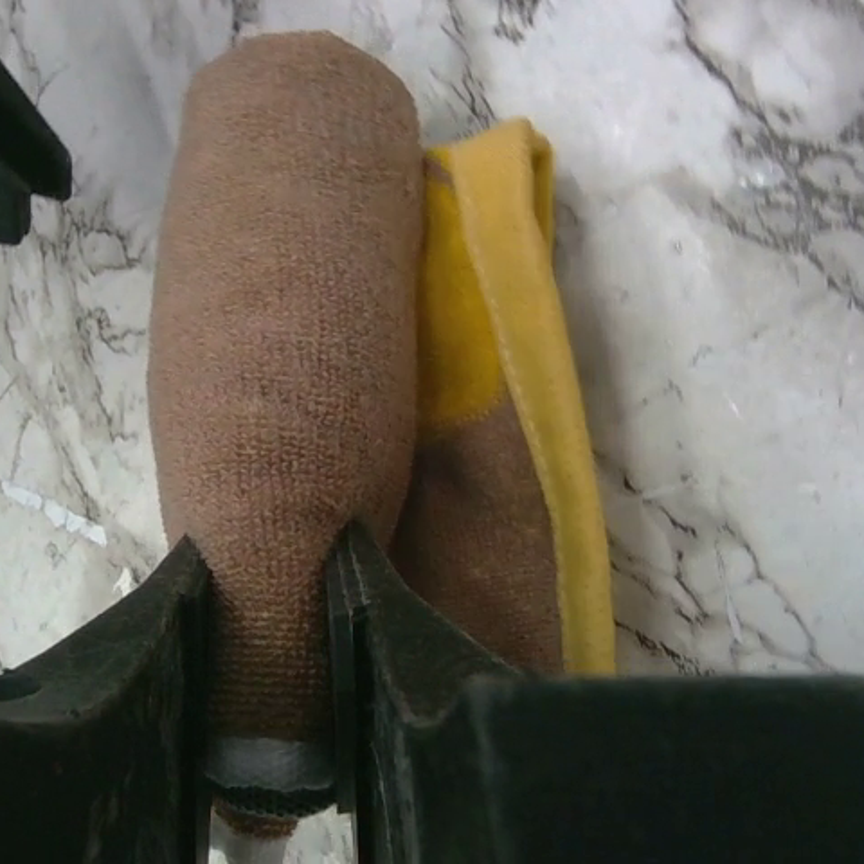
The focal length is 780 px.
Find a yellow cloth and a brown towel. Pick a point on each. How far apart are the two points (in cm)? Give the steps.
Yellow cloth: pixel (494, 342), depth ≈ 14.3 cm
Brown towel: pixel (281, 373), depth ≈ 12.5 cm
Gap across the image ≈ 3.9 cm
Depth gap = 14.3 − 12.5 = 1.8 cm
Total distance = √(gap across the image² + depth gap²) = √(3.9² + 1.8²) = 4.3 cm
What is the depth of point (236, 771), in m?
0.109
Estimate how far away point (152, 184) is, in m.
0.246
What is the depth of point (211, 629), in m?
0.113
